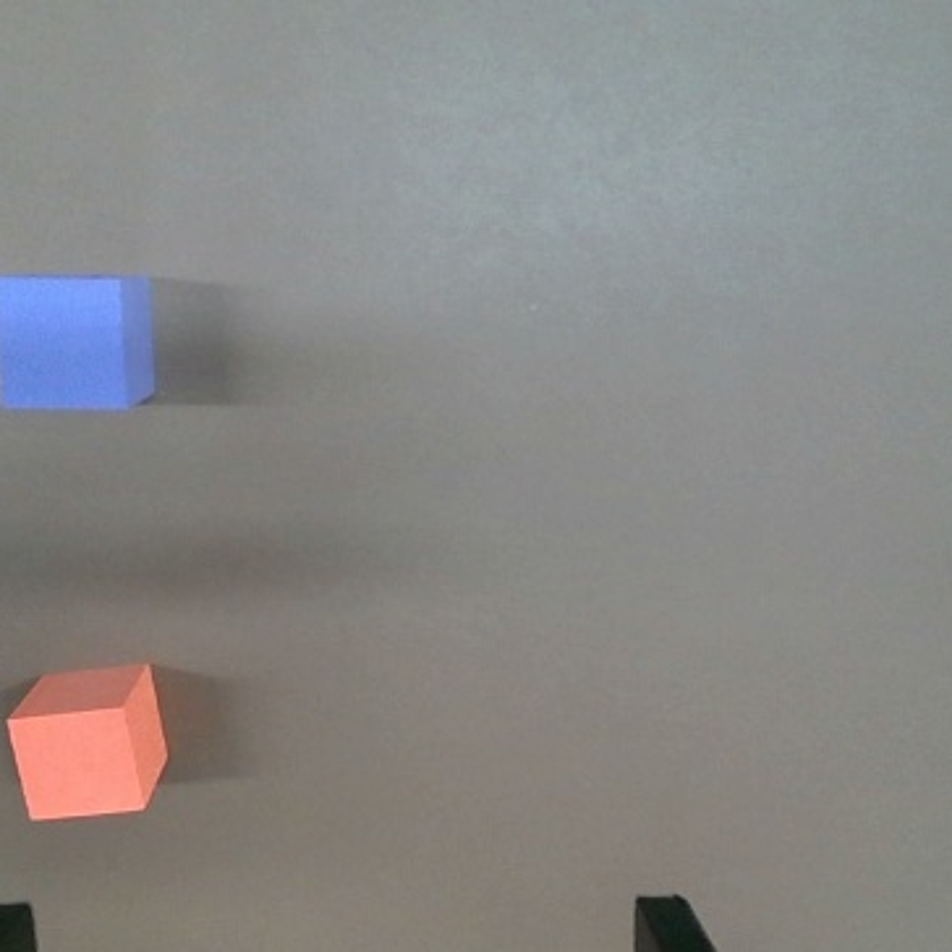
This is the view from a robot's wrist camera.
**Which of the orange block at (90, 738) or the purple block at (71, 343) would a wiper moving upward from the image's bottom border reach sooner? Return JSON.**
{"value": "the orange block"}

**Turn this picture through a half turn: is the purple block at (71, 343) then on the right or left of it? Return JSON.**
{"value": "right"}

**To place a caption next to the orange block at (90, 738) inside the gap between the orange block at (90, 738) and the gripper, should it sit to the left or right of the orange block at (90, 738)? Return JSON.**
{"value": "right"}

